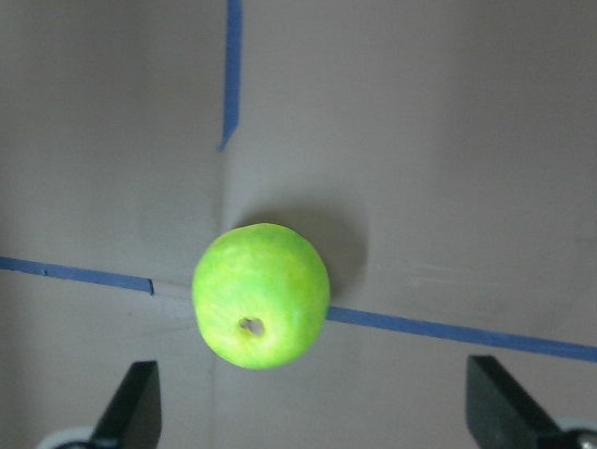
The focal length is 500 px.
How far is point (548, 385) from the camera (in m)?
0.305
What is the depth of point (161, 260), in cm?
34.6
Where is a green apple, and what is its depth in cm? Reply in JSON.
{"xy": [262, 288], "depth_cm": 27.5}
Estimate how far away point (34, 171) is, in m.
0.354
